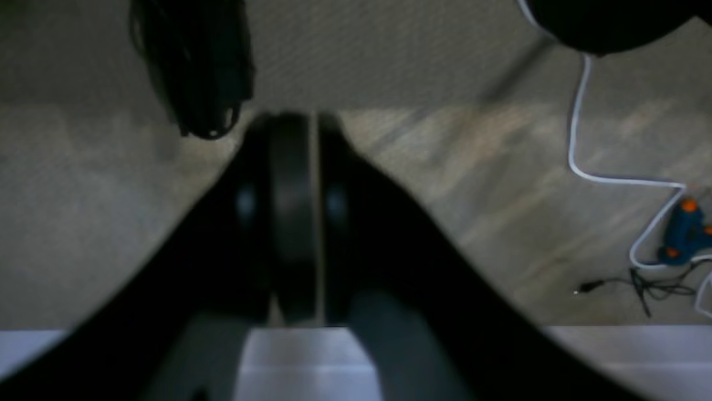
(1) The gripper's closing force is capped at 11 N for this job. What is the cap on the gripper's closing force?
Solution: The gripper's closing force is capped at 11 N.
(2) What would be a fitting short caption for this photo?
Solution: Dim wrist-camera view of cords on a floor
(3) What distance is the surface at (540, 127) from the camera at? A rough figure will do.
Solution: As far as I can tell, the surface at (540, 127) is 76 cm from the camera.
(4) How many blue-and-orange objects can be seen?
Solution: One
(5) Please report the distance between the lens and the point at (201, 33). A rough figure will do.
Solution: The camera is separated from the point at (201, 33) by 55 cm.
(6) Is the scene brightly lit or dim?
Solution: Dim
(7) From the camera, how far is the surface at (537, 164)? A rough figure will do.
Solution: In camera coordinates, the surface at (537, 164) has a depth of 81 cm.
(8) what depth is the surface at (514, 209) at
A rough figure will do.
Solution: The surface at (514, 209) lies at roughly 87 cm from the camera.
